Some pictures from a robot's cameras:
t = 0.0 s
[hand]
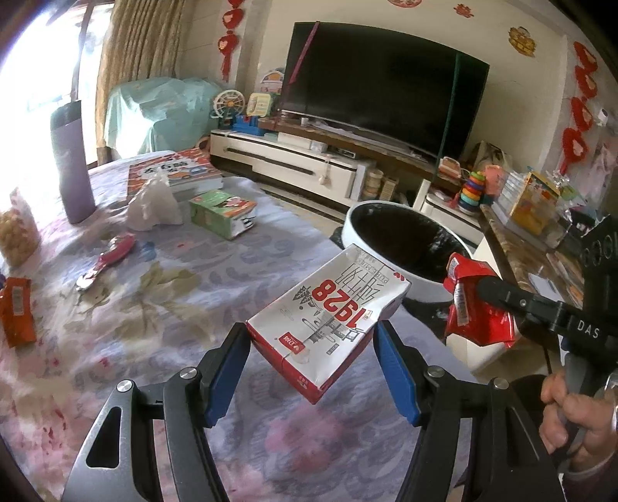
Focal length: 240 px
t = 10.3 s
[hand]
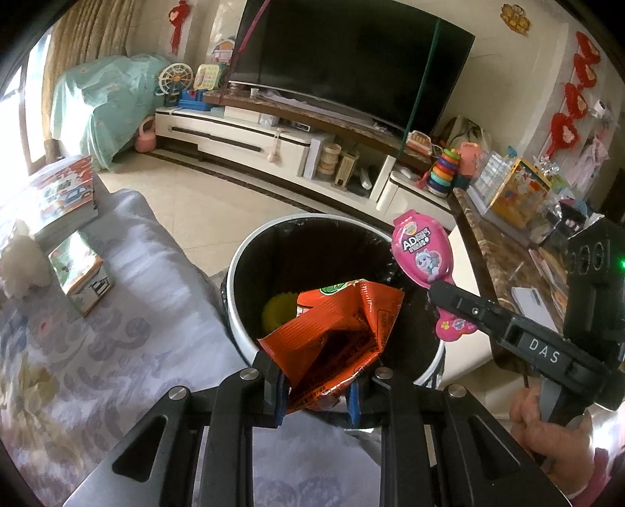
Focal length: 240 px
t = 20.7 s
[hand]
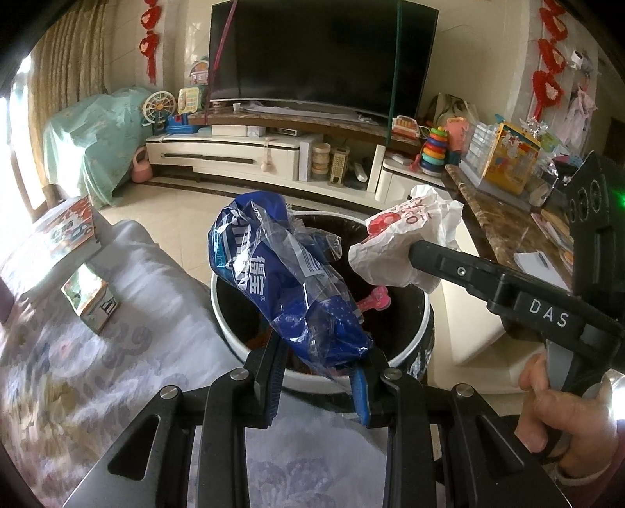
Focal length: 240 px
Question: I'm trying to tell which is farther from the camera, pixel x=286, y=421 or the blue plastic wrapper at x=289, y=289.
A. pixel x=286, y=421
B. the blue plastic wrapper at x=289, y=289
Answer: A

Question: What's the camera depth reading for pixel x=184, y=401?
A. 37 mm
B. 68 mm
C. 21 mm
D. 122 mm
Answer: B

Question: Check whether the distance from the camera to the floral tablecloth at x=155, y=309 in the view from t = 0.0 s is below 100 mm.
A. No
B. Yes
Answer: A

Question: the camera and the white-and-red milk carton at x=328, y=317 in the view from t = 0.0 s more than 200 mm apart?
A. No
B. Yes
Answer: A

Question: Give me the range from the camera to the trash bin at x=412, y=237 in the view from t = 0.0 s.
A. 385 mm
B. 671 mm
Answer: A

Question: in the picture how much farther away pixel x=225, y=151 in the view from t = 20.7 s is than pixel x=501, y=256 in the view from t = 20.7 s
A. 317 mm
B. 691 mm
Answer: B

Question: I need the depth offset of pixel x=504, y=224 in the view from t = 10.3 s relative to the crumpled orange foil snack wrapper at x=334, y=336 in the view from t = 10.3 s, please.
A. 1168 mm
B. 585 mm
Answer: B

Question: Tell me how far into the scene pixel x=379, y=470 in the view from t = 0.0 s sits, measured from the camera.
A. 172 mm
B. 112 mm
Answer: B

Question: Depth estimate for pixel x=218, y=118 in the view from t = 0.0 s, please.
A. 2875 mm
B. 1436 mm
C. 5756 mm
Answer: B

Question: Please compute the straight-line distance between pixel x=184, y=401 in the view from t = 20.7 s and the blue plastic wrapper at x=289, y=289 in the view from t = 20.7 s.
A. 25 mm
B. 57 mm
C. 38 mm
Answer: B

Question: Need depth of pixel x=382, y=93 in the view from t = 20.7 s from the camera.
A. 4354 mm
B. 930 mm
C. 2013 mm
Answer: B

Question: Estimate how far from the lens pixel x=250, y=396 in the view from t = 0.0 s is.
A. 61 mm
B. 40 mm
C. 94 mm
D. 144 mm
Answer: D

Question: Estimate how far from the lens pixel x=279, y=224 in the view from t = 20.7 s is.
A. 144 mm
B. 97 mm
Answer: B

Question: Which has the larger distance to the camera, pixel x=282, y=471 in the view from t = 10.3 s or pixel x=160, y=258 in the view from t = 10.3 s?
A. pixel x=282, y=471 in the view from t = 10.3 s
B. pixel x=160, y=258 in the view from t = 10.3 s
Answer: B

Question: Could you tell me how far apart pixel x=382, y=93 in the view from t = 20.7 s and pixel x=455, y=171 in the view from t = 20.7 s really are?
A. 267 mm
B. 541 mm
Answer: B

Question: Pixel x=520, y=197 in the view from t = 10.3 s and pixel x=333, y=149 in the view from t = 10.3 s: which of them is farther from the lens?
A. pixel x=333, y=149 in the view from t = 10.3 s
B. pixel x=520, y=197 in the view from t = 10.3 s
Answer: A

